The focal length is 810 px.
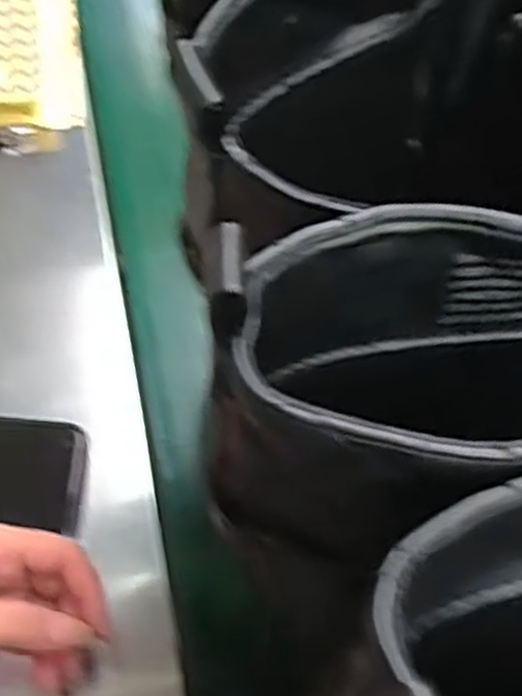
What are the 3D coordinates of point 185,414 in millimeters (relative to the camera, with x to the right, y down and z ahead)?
(-48, 44, 521)

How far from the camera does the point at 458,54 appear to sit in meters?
0.255

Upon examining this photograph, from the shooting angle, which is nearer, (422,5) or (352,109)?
(422,5)

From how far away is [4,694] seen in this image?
2.189 ft

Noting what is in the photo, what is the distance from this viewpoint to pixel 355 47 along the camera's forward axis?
0.747ft

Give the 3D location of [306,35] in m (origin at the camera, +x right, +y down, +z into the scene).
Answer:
(0.011, -0.076, 0.215)

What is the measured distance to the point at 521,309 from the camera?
7.56 inches

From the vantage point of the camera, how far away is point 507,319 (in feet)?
0.638

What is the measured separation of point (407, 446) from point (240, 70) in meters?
0.112

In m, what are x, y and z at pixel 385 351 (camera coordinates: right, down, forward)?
(0.030, 0.001, 0.195)

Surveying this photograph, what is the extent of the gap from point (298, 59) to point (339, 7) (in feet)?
0.050

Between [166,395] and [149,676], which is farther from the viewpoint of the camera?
[149,676]

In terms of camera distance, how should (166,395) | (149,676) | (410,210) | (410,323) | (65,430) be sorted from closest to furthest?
(410,210), (410,323), (65,430), (166,395), (149,676)

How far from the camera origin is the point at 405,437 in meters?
0.141

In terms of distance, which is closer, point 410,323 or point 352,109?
point 410,323

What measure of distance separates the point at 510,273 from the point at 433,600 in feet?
0.241

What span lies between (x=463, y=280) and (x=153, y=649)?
576 mm

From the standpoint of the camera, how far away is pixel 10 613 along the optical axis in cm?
34.6

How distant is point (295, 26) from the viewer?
0.692ft

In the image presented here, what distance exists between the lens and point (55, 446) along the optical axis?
453 mm

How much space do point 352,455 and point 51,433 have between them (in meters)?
0.337

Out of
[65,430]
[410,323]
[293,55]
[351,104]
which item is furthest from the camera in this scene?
[65,430]
